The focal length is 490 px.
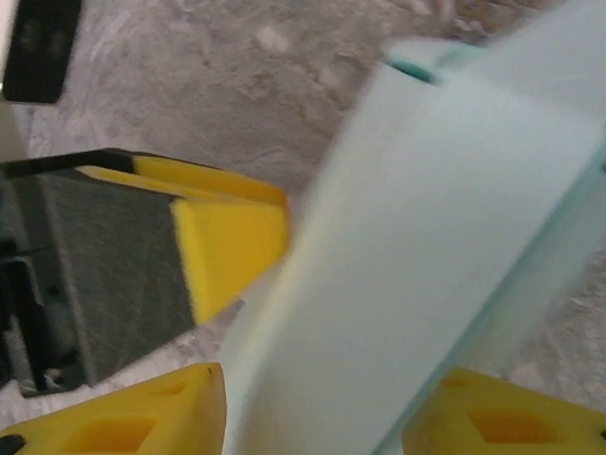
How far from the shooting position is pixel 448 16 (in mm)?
190

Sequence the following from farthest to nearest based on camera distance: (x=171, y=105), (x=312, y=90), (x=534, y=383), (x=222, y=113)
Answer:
(x=171, y=105), (x=222, y=113), (x=312, y=90), (x=534, y=383)

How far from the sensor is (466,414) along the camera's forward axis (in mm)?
70

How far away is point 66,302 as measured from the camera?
0.438 ft

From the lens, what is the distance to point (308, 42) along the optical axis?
247 millimetres

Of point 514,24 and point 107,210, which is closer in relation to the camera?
point 107,210

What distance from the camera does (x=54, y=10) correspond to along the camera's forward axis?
0.155 m

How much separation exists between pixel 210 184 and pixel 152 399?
117 mm

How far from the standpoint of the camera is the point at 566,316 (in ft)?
0.492

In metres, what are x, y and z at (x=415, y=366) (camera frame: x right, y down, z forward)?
(0.019, 0.024, 0.085)

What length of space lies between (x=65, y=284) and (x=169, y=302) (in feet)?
0.092

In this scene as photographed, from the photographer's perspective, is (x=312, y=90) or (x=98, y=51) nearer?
(x=312, y=90)

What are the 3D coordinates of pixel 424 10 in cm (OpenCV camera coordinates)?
(5.1, -9.1, 19.8)

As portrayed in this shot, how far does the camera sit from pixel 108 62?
1.420ft

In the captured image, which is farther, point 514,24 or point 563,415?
point 514,24

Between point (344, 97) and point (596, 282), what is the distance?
131 millimetres

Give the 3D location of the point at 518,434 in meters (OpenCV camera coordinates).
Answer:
(0.032, 0.031, 0.074)

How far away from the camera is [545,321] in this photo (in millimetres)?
154

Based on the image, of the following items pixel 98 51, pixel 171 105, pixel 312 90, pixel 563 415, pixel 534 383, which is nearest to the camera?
pixel 563 415

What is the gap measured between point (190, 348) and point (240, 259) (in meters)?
0.169

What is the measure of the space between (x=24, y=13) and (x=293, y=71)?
0.453 feet

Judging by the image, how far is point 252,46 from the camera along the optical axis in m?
0.281
